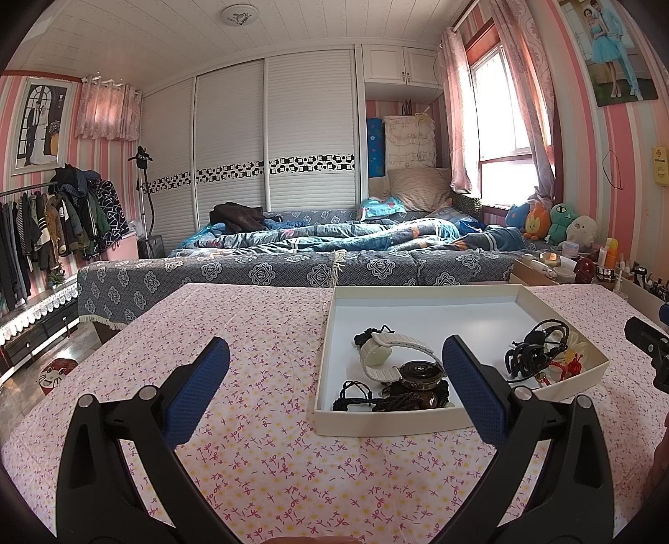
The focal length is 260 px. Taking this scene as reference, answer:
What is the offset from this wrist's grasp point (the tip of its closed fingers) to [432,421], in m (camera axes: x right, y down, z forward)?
(0.075, 0.084, 0.031)

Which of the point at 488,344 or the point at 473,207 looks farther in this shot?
the point at 473,207

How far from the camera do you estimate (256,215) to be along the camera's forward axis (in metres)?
2.288

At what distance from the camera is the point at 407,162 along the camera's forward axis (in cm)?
252.8

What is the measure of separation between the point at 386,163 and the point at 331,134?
66.9cm

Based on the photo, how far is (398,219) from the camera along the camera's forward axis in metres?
2.131

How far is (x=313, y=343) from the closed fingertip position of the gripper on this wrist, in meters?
0.185

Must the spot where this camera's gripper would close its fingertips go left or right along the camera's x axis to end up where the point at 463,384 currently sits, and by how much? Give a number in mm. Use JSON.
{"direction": "right", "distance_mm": 47}

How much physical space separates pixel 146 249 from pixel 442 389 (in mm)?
3254

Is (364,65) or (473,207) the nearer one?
(473,207)

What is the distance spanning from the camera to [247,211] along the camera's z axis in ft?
7.554

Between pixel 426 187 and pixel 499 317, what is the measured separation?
2268 mm

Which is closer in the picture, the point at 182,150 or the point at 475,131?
the point at 475,131

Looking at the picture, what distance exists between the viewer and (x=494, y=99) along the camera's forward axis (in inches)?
61.46

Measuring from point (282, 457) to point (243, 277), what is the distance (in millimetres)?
644

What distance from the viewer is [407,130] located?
241.9 centimetres

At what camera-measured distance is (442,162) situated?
2457mm

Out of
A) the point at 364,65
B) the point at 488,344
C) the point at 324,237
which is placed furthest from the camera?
the point at 364,65

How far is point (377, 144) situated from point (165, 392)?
2922mm

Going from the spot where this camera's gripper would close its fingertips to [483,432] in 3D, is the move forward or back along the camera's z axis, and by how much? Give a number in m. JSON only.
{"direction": "back", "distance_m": 0.073}

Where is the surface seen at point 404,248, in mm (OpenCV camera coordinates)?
(344, -86, 1250)

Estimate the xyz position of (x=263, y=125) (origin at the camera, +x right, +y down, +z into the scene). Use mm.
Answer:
(-772, -1515, 2426)

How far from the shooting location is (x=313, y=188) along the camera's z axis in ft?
8.527

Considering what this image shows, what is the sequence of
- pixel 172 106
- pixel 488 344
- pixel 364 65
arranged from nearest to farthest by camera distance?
1. pixel 488 344
2. pixel 364 65
3. pixel 172 106

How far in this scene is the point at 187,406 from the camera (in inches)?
2.45

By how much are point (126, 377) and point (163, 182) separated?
3347mm

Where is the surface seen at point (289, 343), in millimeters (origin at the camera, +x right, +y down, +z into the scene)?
(-56, 95, 303)
